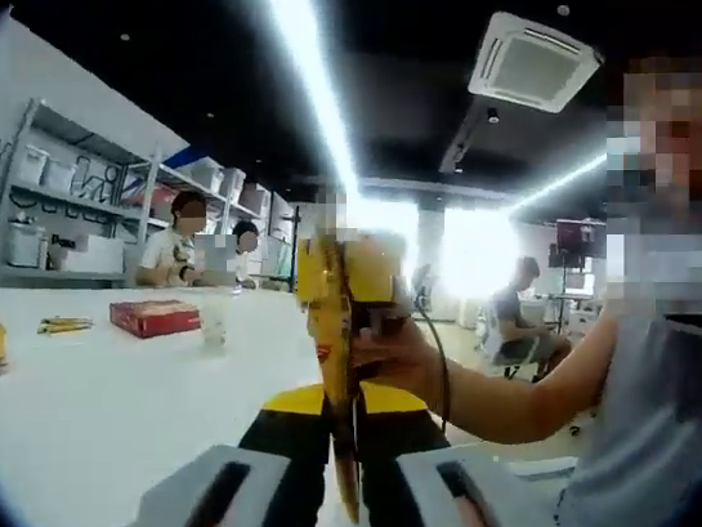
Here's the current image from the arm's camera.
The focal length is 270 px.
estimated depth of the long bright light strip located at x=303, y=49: 169.7 cm
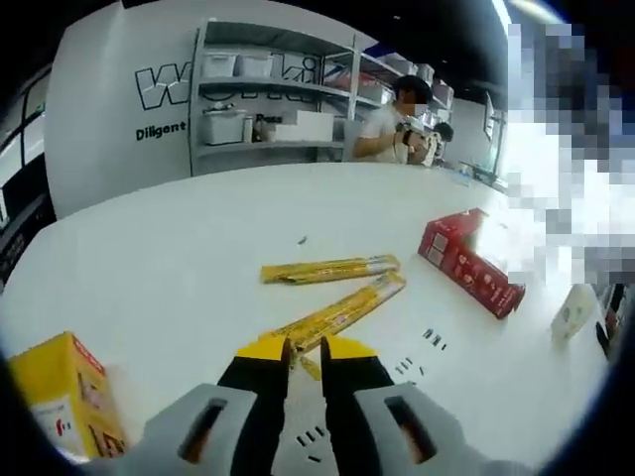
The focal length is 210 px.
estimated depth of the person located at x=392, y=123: 96.2 cm
